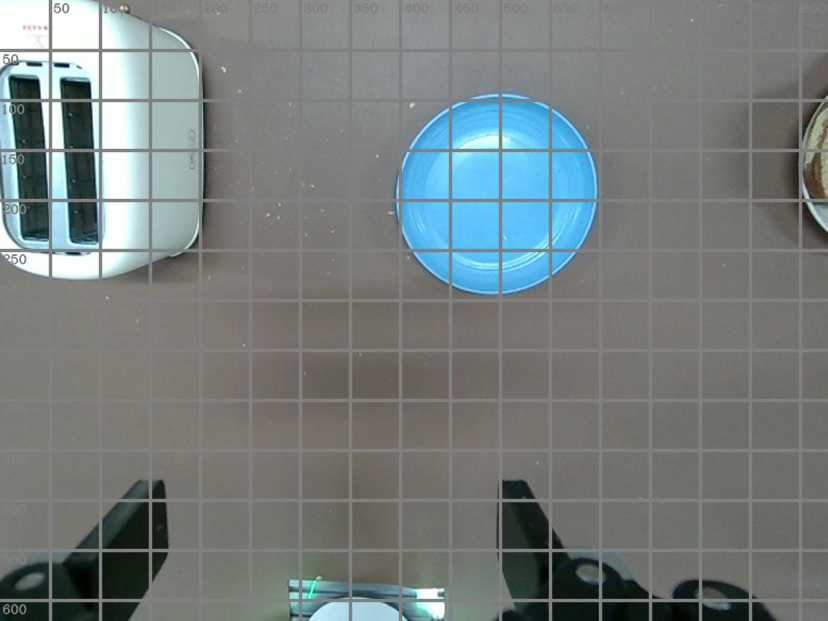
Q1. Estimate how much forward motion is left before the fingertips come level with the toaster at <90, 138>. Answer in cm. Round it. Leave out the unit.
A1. 32

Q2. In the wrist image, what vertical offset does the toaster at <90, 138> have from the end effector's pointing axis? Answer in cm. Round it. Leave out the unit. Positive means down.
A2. -15

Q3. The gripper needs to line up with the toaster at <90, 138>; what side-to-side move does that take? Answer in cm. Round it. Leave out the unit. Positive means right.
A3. -23

